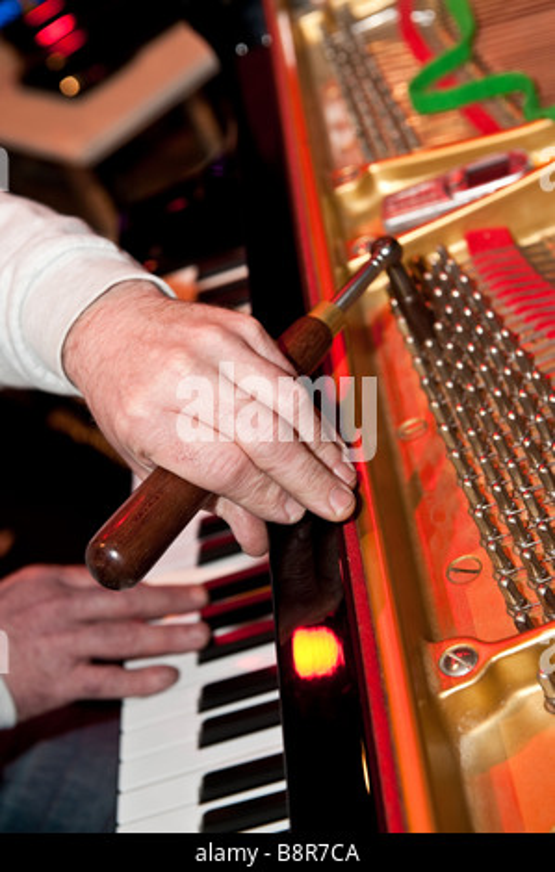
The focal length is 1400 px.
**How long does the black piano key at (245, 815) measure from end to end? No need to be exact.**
Approximately 8 centimeters.

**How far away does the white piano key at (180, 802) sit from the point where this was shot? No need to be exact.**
The camera is 129 centimeters from the white piano key at (180, 802).

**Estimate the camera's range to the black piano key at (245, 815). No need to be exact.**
Looks like 123 centimeters.

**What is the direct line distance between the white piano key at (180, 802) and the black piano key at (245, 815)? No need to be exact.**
Roughly 8 centimeters.

